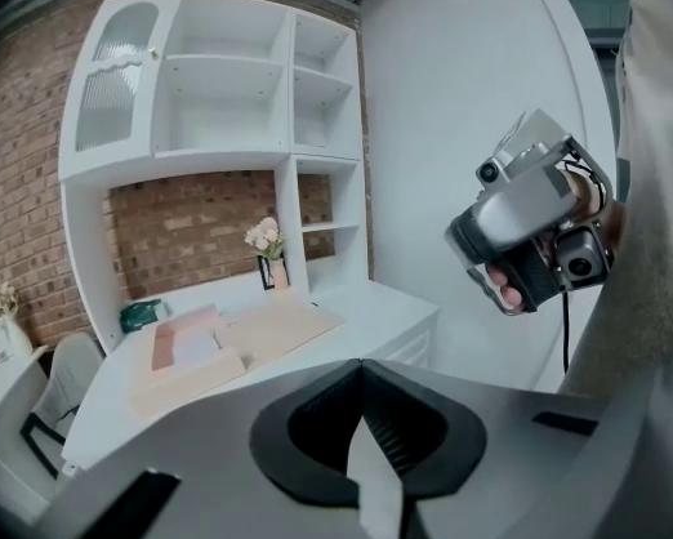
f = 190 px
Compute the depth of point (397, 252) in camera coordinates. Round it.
approx. 103 cm
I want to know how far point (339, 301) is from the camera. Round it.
approx. 68 cm
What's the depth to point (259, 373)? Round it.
approx. 37 cm
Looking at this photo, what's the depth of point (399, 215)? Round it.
approx. 96 cm
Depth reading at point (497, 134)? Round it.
approx. 47 cm
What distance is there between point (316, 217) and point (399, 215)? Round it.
approx. 43 cm
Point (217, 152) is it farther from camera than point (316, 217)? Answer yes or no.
no
